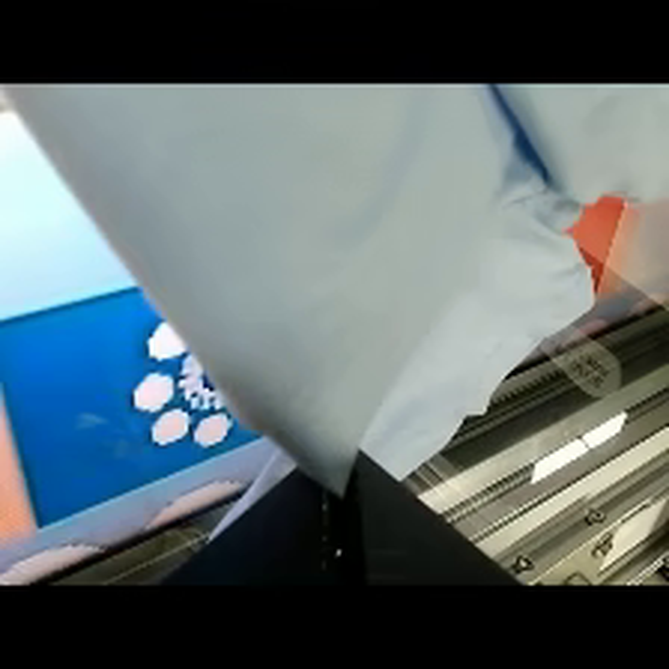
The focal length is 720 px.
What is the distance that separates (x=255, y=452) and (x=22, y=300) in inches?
4.36

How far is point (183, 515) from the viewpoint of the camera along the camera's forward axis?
269 millimetres

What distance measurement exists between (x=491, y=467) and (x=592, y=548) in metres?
0.114

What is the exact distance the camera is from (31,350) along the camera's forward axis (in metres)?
0.201

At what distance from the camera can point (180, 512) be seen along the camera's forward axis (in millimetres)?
267

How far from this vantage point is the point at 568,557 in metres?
0.418

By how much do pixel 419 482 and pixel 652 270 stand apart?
0.558ft

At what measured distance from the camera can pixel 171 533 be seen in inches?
10.52

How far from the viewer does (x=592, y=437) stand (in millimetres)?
431

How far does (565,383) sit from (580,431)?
1.89 inches

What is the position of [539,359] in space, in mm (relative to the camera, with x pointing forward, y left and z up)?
(359, -113, -7)

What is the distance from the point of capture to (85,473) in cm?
23.1

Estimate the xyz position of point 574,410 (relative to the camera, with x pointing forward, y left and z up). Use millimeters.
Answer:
(405, -148, -36)

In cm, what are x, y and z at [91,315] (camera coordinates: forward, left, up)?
(20.6, 6.4, 0.9)

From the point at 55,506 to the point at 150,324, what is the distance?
68mm

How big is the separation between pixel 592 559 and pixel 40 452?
0.354 m

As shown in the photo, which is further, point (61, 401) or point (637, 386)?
point (637, 386)

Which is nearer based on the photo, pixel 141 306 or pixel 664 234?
pixel 141 306

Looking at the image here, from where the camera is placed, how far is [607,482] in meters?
0.451

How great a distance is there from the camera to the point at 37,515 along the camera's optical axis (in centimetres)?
22.8
